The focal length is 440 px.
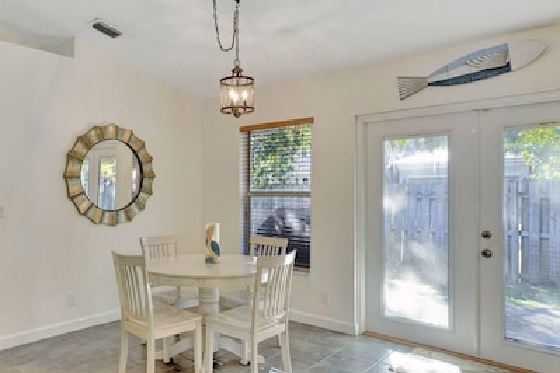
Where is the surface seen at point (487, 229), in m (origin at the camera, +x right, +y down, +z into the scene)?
(1.60, 0.33, 3.72)

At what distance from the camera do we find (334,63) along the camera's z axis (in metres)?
4.15

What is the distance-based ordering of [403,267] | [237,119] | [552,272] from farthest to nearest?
[237,119]
[403,267]
[552,272]

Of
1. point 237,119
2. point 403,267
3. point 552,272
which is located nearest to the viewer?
point 552,272

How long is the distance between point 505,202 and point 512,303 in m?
0.77

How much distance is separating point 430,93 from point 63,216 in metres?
3.47

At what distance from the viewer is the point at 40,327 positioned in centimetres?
372

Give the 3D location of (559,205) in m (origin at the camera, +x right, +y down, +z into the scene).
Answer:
(1.95, 0.13, 3.45)

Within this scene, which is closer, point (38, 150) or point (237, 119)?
point (38, 150)

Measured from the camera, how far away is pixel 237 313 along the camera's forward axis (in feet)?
10.6

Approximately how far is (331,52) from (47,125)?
2.68 meters

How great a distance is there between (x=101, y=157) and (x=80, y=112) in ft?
1.61

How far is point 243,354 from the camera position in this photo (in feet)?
11.2

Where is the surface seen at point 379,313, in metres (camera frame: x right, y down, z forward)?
(0.89, 1.18, 4.26)

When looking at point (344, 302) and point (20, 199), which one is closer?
point (20, 199)

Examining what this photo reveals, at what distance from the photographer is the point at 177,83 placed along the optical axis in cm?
492

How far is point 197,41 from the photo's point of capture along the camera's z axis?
3.89 metres

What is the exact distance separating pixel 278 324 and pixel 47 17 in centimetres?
324

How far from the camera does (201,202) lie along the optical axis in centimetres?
536

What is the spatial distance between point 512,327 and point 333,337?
55.7 inches

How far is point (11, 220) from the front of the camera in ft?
11.5

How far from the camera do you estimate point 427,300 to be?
402 centimetres

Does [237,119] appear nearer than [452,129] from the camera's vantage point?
No
